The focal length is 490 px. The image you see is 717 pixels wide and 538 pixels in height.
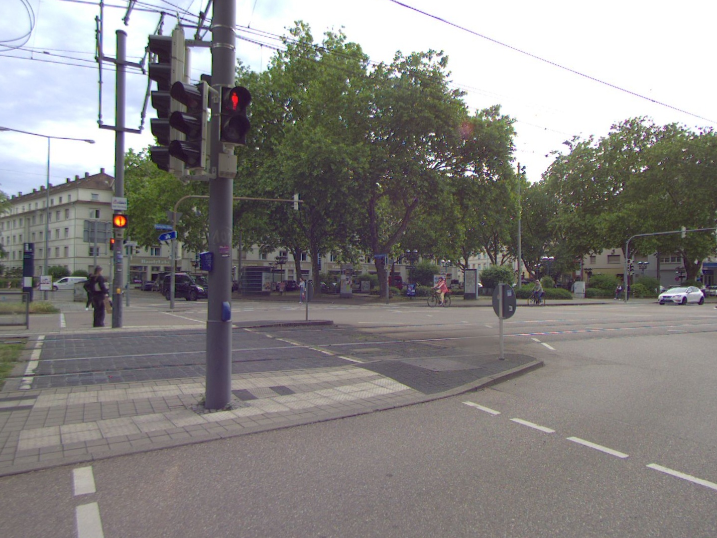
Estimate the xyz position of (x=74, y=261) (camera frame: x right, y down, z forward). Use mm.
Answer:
(-45773, -1163, 78536)

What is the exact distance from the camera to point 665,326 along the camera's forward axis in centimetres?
1501

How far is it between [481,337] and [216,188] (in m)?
8.43

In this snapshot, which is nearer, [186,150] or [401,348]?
[186,150]

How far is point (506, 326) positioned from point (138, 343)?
10077mm

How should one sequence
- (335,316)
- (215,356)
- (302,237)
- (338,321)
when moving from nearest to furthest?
(215,356) < (338,321) < (335,316) < (302,237)

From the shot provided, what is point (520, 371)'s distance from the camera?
7747 mm

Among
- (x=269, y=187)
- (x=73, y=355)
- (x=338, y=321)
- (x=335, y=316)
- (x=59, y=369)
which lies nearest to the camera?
(x=59, y=369)

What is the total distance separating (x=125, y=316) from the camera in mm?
18896

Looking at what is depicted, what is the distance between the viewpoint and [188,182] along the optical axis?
16.9 ft

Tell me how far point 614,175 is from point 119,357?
7162 cm

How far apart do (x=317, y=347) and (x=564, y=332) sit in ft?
22.9

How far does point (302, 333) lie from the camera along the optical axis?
12733 mm

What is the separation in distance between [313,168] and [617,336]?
2218cm

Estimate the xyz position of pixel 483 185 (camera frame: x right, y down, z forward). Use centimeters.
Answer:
(987, -633, 3925)

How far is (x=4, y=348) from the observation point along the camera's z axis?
9.10m

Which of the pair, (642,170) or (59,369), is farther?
(642,170)

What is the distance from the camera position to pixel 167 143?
15.9 feet

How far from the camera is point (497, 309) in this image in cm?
841

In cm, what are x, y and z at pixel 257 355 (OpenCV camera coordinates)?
(-183, 151, 890)

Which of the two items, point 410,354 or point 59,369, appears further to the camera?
point 410,354

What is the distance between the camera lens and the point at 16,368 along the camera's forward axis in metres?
7.37

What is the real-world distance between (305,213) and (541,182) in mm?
41137
